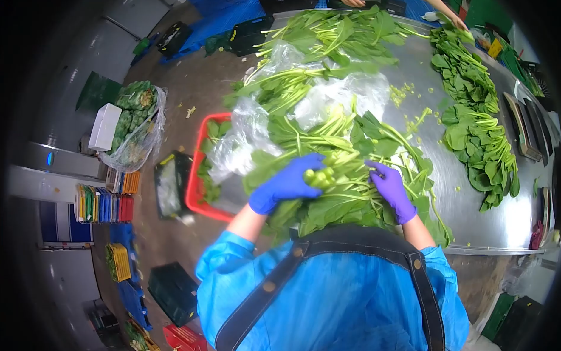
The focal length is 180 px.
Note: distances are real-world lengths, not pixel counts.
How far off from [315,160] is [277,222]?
0.562 ft

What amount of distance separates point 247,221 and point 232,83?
1675 millimetres

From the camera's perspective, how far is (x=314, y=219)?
1.508ft

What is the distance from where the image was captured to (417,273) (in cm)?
17.7

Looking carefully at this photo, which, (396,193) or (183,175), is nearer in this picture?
(396,193)

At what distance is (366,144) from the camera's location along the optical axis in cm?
51.5

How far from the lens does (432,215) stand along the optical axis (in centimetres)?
41.7

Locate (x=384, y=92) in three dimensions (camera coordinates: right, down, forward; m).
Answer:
(0.342, -0.286, 0.497)

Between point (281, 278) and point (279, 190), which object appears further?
point (279, 190)

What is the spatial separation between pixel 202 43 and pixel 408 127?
8.740 ft

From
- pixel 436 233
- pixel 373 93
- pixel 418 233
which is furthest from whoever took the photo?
pixel 373 93

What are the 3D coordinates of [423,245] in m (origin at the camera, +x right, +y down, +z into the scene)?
(0.321, 0.152, 0.299)

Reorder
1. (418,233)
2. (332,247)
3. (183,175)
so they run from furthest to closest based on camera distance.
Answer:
1. (183,175)
2. (418,233)
3. (332,247)

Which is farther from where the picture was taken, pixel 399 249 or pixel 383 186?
pixel 383 186

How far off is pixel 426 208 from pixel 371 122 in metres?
0.31

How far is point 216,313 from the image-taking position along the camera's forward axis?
15.8 cm

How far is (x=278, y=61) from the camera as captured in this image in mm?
629

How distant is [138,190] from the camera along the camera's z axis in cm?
215.9

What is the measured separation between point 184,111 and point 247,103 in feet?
5.68

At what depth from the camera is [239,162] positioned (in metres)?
0.59

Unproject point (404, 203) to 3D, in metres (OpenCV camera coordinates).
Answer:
(0.271, 0.057, 0.331)

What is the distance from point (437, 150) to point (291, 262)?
1.908 ft

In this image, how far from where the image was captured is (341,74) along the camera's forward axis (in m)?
0.56
